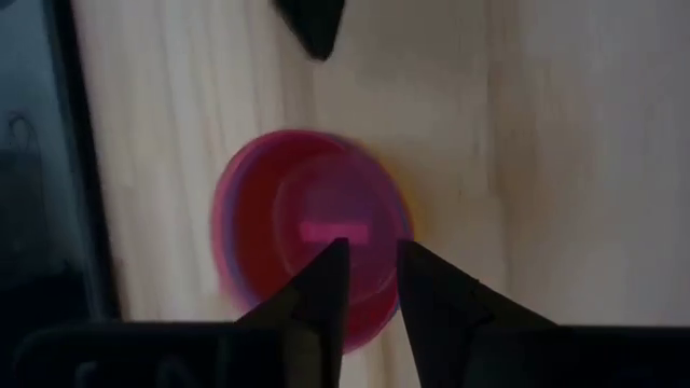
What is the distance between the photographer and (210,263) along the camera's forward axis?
30.8 centimetres

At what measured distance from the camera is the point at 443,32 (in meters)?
0.197

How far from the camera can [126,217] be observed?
1.169ft

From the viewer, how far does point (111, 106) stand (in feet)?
1.134

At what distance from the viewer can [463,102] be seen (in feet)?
0.646

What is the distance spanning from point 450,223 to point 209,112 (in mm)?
209

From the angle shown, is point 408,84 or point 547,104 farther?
point 408,84

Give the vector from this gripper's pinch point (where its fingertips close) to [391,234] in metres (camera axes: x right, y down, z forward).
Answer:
(0.016, 0.002, 0.093)

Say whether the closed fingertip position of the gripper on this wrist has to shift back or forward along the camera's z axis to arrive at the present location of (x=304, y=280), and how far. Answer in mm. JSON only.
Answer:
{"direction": "back", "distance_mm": 34}

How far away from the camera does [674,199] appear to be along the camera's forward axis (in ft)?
0.526

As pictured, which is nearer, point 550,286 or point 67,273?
point 550,286

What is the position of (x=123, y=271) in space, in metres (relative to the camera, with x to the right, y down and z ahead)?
(-0.241, 0.079, 0.371)

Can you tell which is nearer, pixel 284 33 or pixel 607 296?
pixel 607 296

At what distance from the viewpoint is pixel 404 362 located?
0.765 ft

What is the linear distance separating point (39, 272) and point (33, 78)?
0.221 metres

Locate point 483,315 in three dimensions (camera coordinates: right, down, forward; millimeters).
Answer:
(24, 21, 61)

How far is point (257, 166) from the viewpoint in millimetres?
201

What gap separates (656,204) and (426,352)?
0.156m

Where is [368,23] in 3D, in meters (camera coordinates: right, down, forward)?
(0.013, -0.109, 0.216)

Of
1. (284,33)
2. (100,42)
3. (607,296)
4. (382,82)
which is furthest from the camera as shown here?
(100,42)

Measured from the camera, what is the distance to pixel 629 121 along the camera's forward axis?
0.539 ft

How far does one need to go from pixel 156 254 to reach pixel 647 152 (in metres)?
0.383

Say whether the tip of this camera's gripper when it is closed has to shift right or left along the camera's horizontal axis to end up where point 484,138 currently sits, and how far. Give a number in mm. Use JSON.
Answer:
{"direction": "right", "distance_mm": 66}

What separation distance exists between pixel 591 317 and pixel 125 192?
39.8 cm

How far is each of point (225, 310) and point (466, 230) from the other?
0.720 ft

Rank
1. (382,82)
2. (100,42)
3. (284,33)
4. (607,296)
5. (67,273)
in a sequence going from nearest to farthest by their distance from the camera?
(607,296) → (382,82) → (284,33) → (100,42) → (67,273)

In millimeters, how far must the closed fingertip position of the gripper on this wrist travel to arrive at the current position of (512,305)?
50
